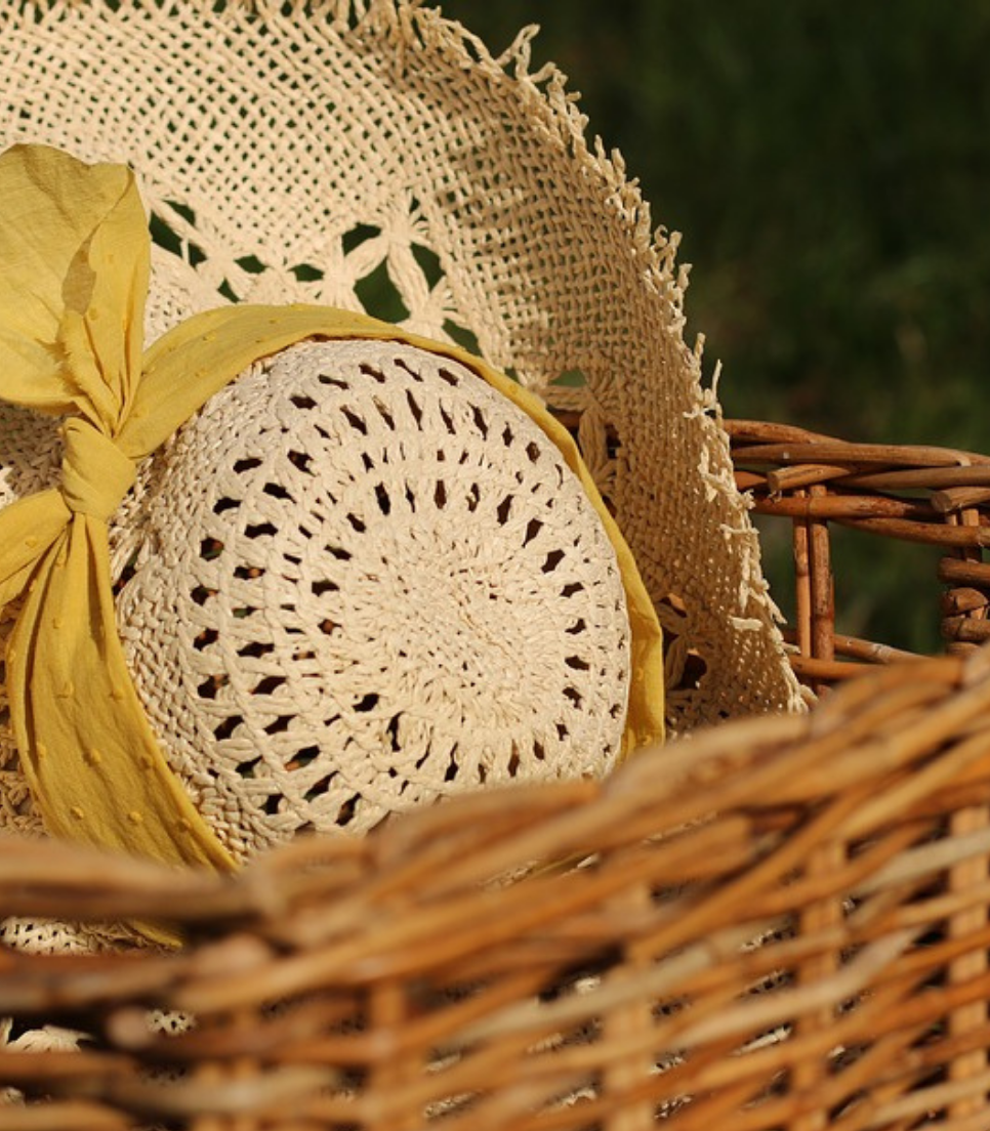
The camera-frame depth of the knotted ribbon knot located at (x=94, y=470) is 88.1 cm.
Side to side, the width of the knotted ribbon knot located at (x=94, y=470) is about 2.4 cm.
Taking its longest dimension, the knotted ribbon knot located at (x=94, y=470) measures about 3.5 cm.
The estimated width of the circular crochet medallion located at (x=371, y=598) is 15.9 cm.
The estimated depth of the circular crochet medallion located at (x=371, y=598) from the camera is 86.8 cm.
